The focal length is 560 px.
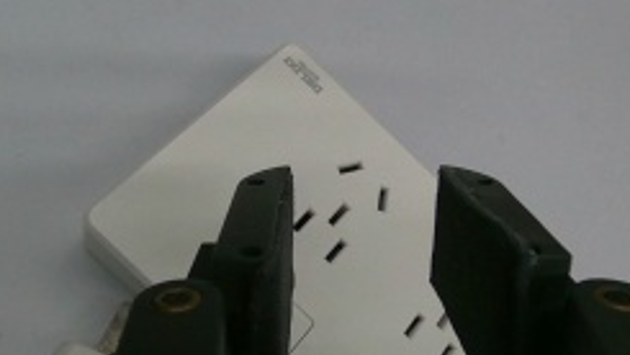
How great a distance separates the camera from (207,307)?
71 millimetres

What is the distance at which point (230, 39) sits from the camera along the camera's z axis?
0.648 ft

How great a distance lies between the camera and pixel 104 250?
0.145m

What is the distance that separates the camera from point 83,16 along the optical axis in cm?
18.3

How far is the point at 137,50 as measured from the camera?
185 millimetres

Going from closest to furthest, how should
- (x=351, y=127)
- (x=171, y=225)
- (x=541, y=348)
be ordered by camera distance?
(x=541, y=348)
(x=171, y=225)
(x=351, y=127)

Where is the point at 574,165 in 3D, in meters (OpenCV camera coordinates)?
(0.107, -0.005, 0.229)

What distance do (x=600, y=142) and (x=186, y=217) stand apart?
18.2 centimetres

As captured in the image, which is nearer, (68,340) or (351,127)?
(68,340)

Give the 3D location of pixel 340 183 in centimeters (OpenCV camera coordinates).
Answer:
(0.8, 0.2, 16.5)

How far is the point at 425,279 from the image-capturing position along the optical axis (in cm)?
16.3

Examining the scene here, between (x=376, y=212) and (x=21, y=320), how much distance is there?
4.03 inches

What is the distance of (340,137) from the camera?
0.560ft

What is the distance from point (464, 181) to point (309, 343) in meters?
0.069

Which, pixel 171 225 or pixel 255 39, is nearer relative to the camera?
pixel 171 225

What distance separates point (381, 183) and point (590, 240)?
0.104m

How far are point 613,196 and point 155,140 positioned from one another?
0.602ft

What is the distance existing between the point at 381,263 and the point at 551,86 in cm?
13.0

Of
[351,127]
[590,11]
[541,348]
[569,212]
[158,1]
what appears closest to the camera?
[541,348]

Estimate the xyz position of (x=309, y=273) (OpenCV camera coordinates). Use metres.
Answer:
(-0.001, 0.027, 0.153)

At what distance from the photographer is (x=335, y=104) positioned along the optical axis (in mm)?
174

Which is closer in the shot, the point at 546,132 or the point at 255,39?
the point at 255,39

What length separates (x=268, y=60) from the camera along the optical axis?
17.2 centimetres
